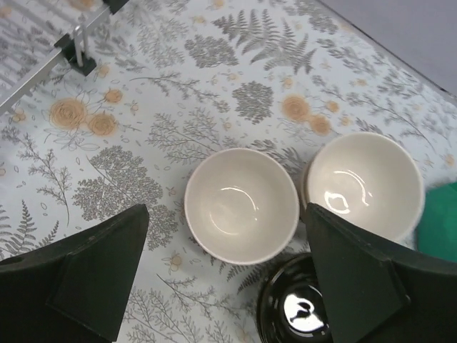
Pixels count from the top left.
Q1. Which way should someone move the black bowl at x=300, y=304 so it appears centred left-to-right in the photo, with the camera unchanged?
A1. left

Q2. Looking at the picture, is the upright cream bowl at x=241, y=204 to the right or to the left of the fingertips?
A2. right

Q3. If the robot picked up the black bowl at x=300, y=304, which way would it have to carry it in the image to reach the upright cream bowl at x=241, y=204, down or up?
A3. up

